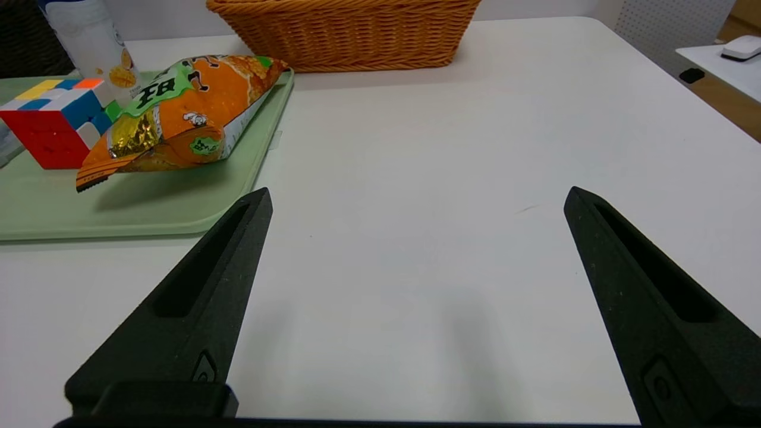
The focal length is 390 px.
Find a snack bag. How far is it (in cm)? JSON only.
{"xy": [179, 116], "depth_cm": 26.6}
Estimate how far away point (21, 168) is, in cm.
32.4
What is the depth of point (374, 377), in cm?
18.2
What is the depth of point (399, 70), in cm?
44.5
